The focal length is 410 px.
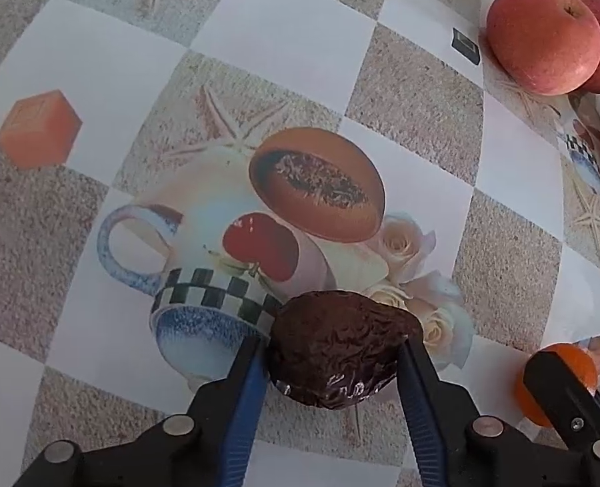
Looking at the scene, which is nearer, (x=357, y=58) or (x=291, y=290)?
(x=291, y=290)

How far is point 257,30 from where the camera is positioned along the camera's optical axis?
15.0 cm

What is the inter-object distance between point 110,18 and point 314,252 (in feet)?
0.396

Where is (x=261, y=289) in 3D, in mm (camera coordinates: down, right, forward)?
(15, -13, 134)

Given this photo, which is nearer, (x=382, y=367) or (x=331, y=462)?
(x=382, y=367)

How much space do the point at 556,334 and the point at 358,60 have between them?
0.165 metres

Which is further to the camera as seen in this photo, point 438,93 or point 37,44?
point 438,93

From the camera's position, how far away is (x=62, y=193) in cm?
11.6

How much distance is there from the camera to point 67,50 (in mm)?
122

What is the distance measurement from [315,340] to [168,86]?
0.100m

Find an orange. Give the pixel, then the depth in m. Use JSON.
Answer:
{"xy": [578, 364], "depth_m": 0.138}

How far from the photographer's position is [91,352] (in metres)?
0.112

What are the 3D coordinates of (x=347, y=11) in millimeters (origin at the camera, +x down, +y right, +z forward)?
(-108, 20, 168)

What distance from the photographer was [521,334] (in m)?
0.169

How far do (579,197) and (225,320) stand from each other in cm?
20.8

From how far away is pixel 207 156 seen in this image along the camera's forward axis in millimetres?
135

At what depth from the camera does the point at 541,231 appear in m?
0.180

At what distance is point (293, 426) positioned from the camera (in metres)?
0.129

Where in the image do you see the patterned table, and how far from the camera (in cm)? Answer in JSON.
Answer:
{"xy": [267, 37], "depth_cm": 15.0}
